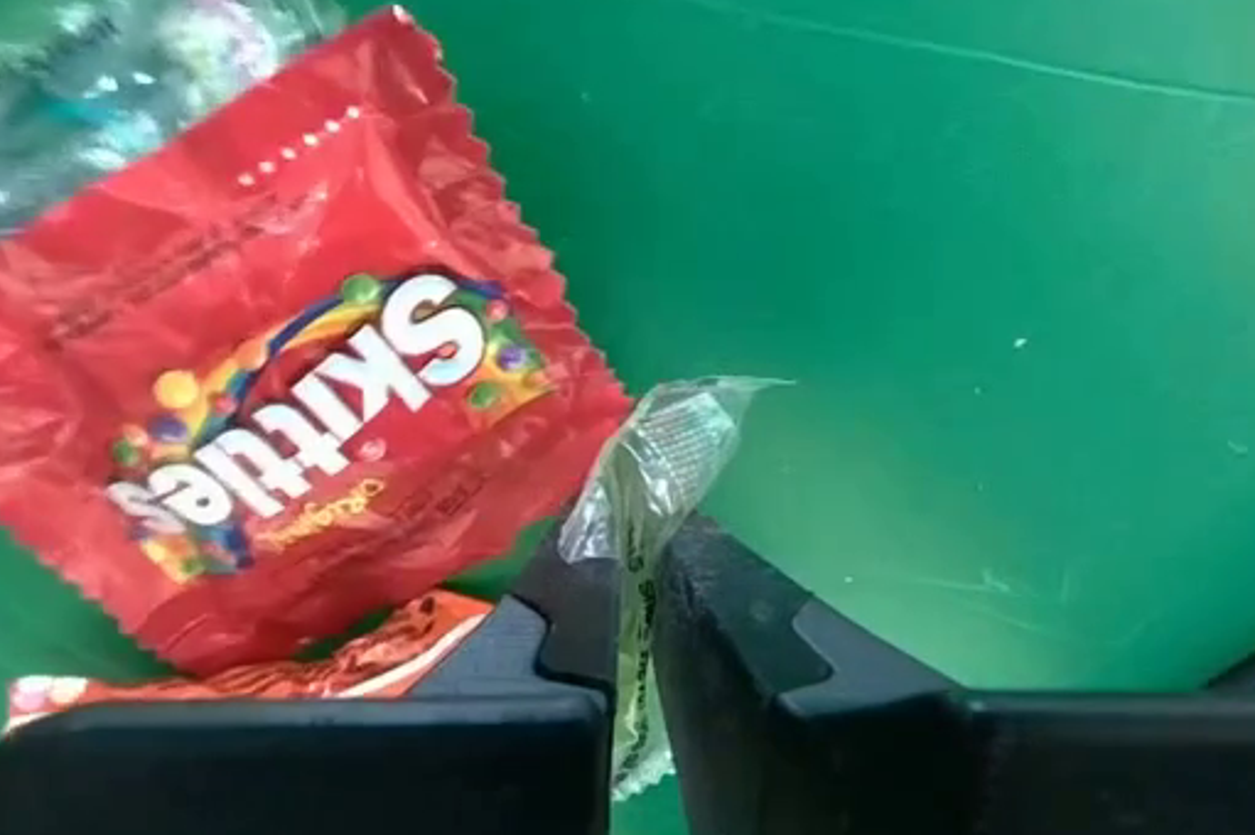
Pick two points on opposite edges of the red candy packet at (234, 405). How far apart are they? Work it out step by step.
Actual span ≈ 8.1 cm
Edge pixels: (18, 537), (526, 228)
Span in pixels = √((526 - 18)² + (537 - 228)²) = 595 px
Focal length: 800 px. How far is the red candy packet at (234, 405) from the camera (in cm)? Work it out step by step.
Distance = focal length · actual span / span in pixels = 800 · 8.1 / 595 = 10.9 cm
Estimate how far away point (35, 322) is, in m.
0.094
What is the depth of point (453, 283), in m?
0.100
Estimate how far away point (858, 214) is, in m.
0.113
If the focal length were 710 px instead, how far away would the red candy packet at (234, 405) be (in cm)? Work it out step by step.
Distance = focal length · actual span / span in pixels = 710 · 8.1 / 595 = 9.7 cm
